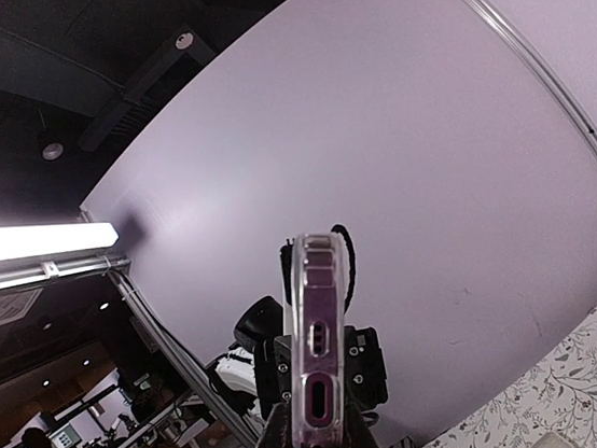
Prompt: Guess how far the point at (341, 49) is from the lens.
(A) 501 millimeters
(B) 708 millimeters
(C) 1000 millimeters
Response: B

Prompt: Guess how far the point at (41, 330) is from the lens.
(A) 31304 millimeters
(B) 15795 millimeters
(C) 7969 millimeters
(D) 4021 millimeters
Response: D

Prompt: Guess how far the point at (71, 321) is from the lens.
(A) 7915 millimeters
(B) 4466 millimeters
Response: B

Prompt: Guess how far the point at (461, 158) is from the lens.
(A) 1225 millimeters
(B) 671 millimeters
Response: B

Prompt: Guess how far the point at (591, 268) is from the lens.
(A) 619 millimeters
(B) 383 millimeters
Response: A

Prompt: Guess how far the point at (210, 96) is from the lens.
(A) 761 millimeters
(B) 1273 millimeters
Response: A

